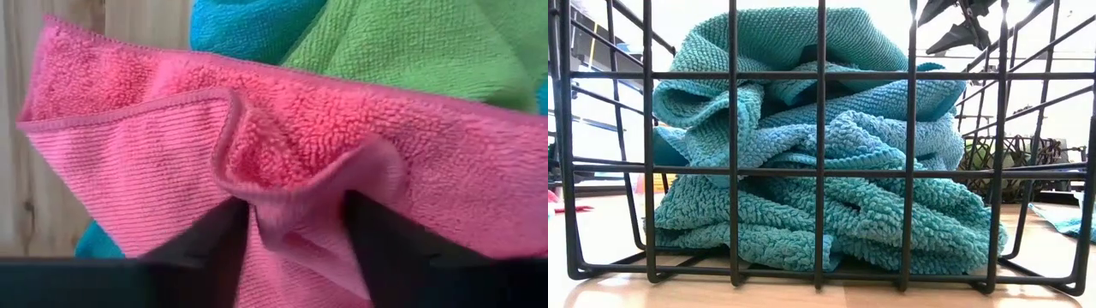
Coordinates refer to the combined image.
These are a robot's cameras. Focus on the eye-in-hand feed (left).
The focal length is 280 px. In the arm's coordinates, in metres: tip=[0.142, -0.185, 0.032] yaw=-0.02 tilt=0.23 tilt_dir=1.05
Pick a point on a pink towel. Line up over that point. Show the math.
Pink towel: pixel (282, 162)
Going straight down, the gripper lands at: (301, 204)
Gap right in the image ≈ -0.008 m
Gap up in the image ≈ 0.018 m
Image right, in the arm's axes = (cos(yaw), sin(yaw)) = (cos(-0.02), sin(-0.02)) = (1.000, -0.020)
Image up, in the arm's axes = (-sin(yaw), cos(yaw)) = (0.020, 1.000)
Move = gap right × image right + gap up × image up = -0.008 × (1.000, -0.020) + 0.018 × (0.020, 1.000) = (-0.008, 0.018) m
Goal = tip + move = (0.142, -0.185) + (-0.008, 0.018) = (0.134, -0.167) m
Distance to move = √((-0.008)² + 0.018²) = 0.01970 m
Lined up to begin with (within 0.02 m)? 0.01970 < 0.02, so yes
